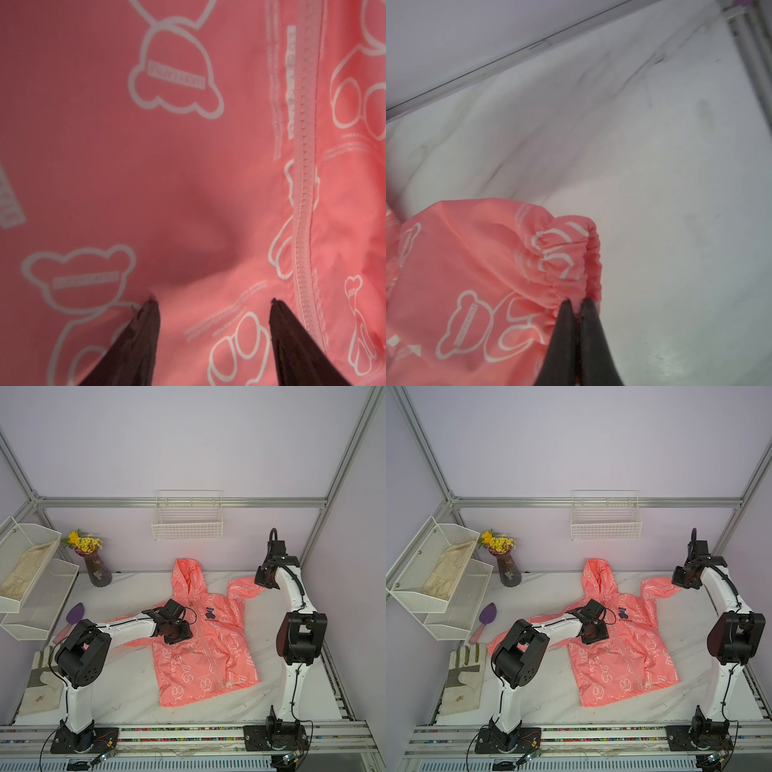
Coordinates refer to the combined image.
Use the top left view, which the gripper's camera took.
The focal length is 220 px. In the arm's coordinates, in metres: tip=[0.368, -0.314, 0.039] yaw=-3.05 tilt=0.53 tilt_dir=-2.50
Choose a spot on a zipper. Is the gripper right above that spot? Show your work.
Zipper: pixel (303, 168)
Going straight down, the gripper lands at: (211, 298)
Offset right in the image ≈ 0.053 m
Offset up in the image ≈ 0.056 m
Image right, in the arm's axes = (cos(yaw), sin(yaw)) = (cos(-3.05), sin(-3.05)) = (-0.996, -0.091)
Image up, in the arm's axes = (-sin(yaw), cos(yaw)) = (0.091, -0.996)
Move = offset right × image right + offset up × image up = 0.053 × (-0.996, -0.091) + 0.056 × (0.091, -0.996) = (-0.048, -0.061) m
New position = tip + move = (0.368, -0.314) + (-0.048, -0.061) = (0.320, -0.375) m
Length of the move = √((-0.048)² + (-0.061)²) = 0.078 m
Lined up (within 0.02 m)? 0.078 ≥ 0.02, so no
